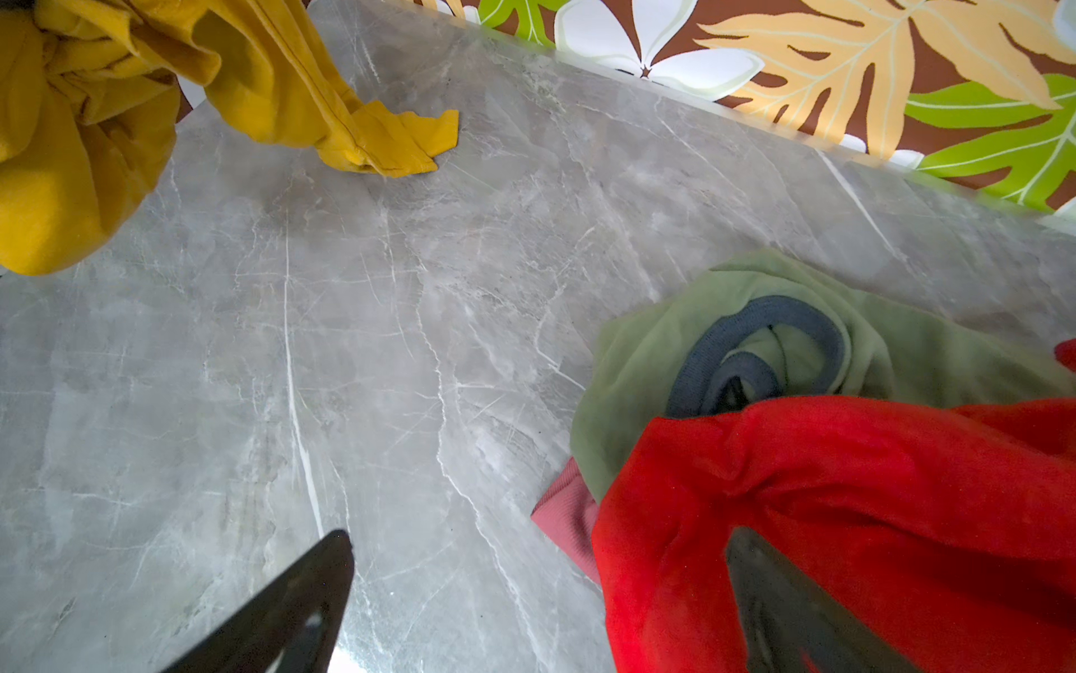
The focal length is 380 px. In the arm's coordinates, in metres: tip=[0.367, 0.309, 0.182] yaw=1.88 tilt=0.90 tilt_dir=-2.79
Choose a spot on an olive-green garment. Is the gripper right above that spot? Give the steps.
Olive-green garment: at (917, 358)
Where the gripper would land: (548, 534)
Error right in the picture ≈ 0.167 m
Error up in the picture ≈ 0.065 m
Picture right, in the arm's axes = (cos(yaw), sin(yaw)) = (cos(1.88), sin(1.88)) = (-0.304, 0.953)
Picture up, in the arm's axes = (-sin(yaw), cos(yaw)) = (-0.953, -0.304)
Move = error right · picture right + error up · picture up = 0.167 · (-0.304, 0.953) + 0.065 · (-0.953, -0.304) = (-0.113, 0.139) m
Goal = tip + move = (0.367, 0.309) + (-0.113, 0.139) = (0.254, 0.448) m
Distance to move = √((-0.113)² + 0.139²) = 0.179 m
Lined up (within 0.02 m)? 0.179 ≥ 0.02, so no
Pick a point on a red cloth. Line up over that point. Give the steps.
Red cloth: at (917, 506)
Where the gripper would land: (548, 534)
Error right in the picture ≈ 0.124 m
Error up in the picture ≈ 0.009 m
Picture right, in the arm's axes = (cos(yaw), sin(yaw)) = (cos(1.88), sin(1.88)) = (-0.304, 0.953)
Picture up, in the arm's axes = (-sin(yaw), cos(yaw)) = (-0.953, -0.304)
Move = error right · picture right + error up · picture up = 0.124 · (-0.304, 0.953) + 0.009 · (-0.953, -0.304) = (-0.046, 0.115) m
Goal = tip + move = (0.367, 0.309) + (-0.046, 0.115) = (0.321, 0.424) m
Distance to move = √((-0.046)² + 0.115²) = 0.124 m
Lined up before moving (within 0.02 m)? 0.124 ≥ 0.02, so no
